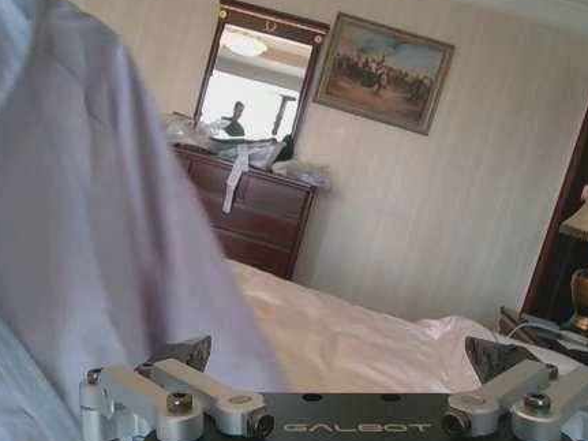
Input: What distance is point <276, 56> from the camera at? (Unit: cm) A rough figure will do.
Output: 358cm
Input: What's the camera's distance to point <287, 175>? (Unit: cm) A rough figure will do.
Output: 326cm
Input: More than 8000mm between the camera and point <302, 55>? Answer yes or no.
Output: No
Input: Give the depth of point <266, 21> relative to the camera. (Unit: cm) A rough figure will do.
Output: 354cm
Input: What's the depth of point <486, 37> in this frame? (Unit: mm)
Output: 3496mm
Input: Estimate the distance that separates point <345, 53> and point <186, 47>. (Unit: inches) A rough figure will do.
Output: 43in
